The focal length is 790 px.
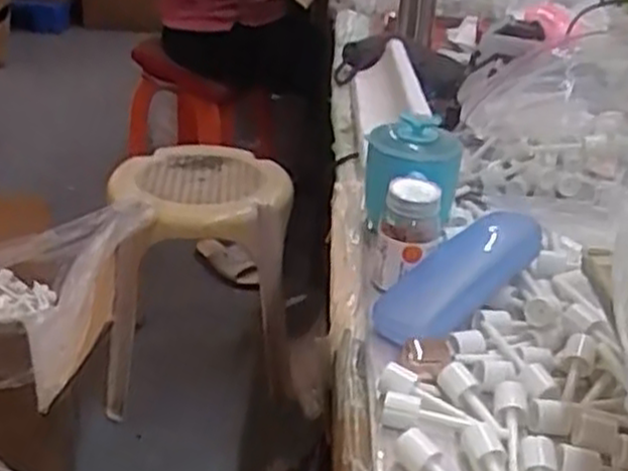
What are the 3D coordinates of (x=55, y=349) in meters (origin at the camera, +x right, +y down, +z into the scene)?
(-0.340, 0.151, 1.063)

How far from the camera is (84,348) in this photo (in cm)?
108.8

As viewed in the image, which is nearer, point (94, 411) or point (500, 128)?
point (500, 128)

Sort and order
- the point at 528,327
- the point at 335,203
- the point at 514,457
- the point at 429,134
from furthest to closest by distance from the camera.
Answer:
the point at 335,203 → the point at 429,134 → the point at 528,327 → the point at 514,457

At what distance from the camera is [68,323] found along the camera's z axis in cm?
112.9

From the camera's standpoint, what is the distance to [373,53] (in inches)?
51.93

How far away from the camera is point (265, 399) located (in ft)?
5.607

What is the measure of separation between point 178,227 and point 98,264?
249mm

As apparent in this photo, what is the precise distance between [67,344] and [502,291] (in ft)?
2.268

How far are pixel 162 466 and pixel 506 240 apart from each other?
1038mm

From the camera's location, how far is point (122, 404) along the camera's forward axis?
153.9 cm

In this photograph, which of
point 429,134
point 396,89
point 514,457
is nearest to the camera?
point 514,457

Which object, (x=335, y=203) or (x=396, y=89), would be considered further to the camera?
(x=396, y=89)

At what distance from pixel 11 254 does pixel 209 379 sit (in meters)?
0.637

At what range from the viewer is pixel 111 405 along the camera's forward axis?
1.541 meters

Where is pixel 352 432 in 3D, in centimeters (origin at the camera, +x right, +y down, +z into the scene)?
(2.2, 11.5, 46.0)

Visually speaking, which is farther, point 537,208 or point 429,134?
point 429,134

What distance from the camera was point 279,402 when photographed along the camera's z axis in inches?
66.12

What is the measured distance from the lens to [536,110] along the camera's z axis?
0.723 m

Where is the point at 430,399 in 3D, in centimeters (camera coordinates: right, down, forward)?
(7.2, 10.1, 48.3)

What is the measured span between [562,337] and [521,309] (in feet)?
0.161

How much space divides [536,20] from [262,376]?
0.935 m

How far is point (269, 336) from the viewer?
5.553ft
